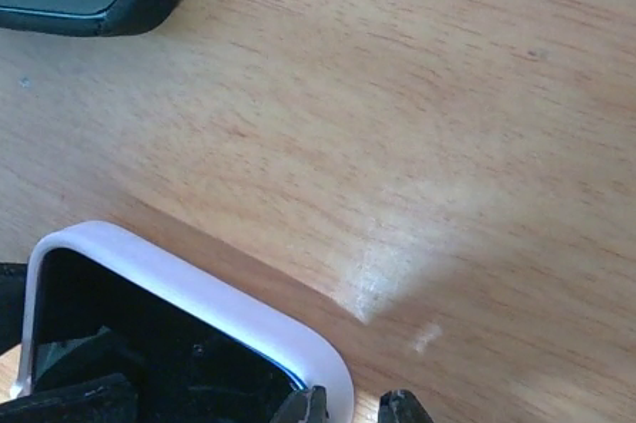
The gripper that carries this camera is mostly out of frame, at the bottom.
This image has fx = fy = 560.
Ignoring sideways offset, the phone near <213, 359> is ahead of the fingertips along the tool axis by 1.3 cm.
